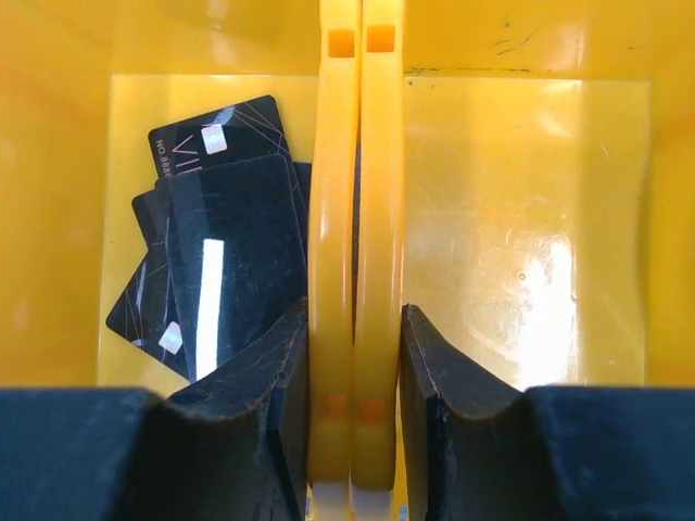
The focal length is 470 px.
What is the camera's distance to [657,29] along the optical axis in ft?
0.534

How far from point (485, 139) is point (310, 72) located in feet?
0.259

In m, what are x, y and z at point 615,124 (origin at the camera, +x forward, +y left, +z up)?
(0.192, -0.113, 0.058)

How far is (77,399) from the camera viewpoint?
0.035 m

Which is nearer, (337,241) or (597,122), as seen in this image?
(337,241)

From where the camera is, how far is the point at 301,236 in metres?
0.189

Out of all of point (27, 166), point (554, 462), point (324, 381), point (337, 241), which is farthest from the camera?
point (27, 166)

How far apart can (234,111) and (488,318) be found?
13.7 centimetres

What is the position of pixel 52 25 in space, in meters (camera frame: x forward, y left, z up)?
(0.168, 0.103, 0.082)

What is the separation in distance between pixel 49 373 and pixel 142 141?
3.87 inches

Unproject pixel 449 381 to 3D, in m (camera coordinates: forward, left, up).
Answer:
(0.083, -0.018, -0.022)

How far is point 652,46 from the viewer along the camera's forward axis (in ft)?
0.559

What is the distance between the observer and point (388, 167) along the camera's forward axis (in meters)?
0.114

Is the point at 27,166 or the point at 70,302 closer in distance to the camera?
the point at 27,166

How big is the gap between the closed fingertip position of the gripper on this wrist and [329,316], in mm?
38

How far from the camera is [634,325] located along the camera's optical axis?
0.622 feet

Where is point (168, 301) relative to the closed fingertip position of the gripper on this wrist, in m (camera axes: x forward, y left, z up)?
(0.046, 0.077, 0.001)

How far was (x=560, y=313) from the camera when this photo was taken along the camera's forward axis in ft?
0.629

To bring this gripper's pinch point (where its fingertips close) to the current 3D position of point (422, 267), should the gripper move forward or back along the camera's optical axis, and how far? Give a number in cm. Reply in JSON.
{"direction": "forward", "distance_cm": 4.6}

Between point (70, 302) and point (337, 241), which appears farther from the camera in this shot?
point (70, 302)

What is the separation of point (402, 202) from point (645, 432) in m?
0.087

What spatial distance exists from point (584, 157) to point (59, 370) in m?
0.226

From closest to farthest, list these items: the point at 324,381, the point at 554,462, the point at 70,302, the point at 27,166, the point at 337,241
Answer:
the point at 554,462
the point at 324,381
the point at 337,241
the point at 27,166
the point at 70,302

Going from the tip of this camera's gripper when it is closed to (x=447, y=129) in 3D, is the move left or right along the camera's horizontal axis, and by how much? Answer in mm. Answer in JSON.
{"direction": "right", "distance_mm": 39}

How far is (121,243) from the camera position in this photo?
0.201 meters

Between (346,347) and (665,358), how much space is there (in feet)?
0.493

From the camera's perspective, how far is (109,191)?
202 millimetres
